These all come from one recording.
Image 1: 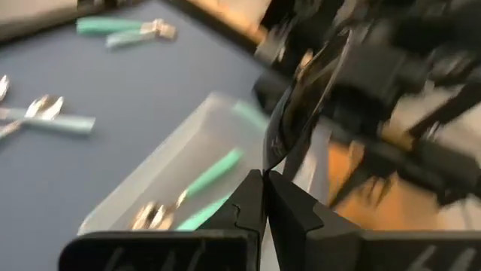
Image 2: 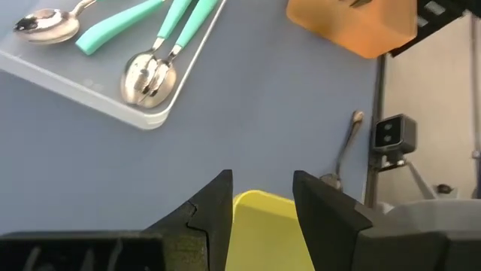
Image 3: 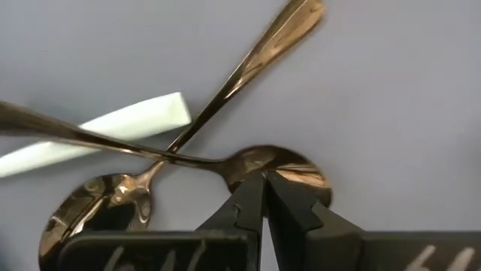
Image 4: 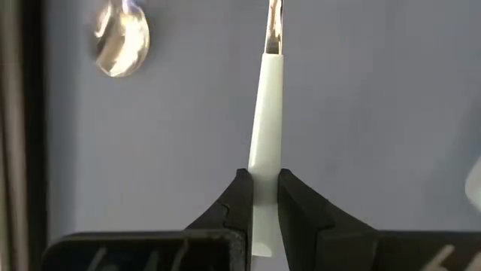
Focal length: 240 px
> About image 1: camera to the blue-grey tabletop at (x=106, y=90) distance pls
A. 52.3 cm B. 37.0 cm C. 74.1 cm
B. 37.0 cm
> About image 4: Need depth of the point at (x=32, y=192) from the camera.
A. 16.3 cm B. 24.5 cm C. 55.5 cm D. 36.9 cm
A. 16.3 cm
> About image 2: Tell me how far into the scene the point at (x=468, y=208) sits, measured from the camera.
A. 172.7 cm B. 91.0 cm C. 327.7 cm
B. 91.0 cm
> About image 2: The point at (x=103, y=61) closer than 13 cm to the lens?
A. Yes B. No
B. No
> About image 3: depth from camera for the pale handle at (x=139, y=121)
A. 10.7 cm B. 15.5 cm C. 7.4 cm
A. 10.7 cm
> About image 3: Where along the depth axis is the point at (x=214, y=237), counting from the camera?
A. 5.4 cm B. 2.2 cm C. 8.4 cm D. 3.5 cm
D. 3.5 cm
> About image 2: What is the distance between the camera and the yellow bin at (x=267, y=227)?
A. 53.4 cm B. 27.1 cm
B. 27.1 cm
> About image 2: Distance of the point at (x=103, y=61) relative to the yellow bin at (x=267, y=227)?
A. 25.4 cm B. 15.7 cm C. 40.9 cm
A. 25.4 cm
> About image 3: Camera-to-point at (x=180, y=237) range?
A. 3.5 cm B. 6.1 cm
A. 3.5 cm
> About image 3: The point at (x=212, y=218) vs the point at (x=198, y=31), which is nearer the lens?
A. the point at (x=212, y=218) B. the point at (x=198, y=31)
A. the point at (x=212, y=218)
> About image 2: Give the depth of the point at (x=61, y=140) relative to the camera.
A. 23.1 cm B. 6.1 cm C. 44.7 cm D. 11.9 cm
A. 23.1 cm
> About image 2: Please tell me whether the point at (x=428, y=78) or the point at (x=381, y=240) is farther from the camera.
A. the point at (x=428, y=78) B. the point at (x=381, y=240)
A. the point at (x=428, y=78)
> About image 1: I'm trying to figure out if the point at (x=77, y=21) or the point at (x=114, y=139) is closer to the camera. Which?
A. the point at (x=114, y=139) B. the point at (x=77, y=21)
A. the point at (x=114, y=139)
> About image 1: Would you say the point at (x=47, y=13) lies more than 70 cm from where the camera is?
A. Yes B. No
B. No
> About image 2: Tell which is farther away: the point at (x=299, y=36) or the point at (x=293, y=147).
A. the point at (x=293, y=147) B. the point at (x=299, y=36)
B. the point at (x=299, y=36)
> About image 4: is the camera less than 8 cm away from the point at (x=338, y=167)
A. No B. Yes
A. No
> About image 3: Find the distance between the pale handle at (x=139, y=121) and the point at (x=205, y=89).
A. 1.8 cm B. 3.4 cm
B. 3.4 cm
